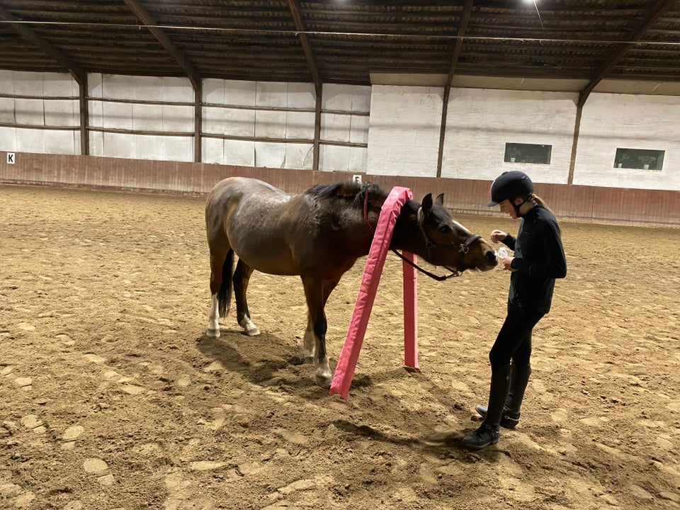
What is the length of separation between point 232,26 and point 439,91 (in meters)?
7.93

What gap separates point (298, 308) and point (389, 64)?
13.6 metres

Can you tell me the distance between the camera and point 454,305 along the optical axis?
5.45 metres

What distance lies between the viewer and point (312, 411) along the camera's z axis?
2865 millimetres

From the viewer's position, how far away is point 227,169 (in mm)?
17016

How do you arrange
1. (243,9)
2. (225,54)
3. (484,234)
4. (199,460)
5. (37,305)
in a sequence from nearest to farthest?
(199,460) < (37,305) < (484,234) < (243,9) < (225,54)

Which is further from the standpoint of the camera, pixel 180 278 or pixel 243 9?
pixel 243 9

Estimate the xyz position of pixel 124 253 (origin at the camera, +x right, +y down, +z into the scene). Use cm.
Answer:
(-357, -3, 712)

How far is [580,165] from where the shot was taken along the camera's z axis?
16406mm

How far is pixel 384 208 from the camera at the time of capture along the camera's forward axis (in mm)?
2830

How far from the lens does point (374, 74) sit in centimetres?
1662

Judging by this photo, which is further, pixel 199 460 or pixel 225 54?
pixel 225 54

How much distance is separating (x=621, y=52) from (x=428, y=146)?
6.73 meters

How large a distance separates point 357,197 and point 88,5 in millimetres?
15406

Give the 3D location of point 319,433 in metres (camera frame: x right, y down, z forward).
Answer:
(-0.12, 1.09, 2.61)

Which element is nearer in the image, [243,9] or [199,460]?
[199,460]

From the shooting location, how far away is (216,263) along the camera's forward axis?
435 centimetres

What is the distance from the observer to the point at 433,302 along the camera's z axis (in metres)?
5.54

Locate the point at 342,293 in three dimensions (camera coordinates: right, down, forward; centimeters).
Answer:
(3, 52, 583)

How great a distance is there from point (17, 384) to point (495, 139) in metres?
16.9

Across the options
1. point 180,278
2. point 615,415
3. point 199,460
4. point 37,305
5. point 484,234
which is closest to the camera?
point 199,460

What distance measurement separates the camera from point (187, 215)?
39.0 ft

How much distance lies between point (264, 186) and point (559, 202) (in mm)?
14368
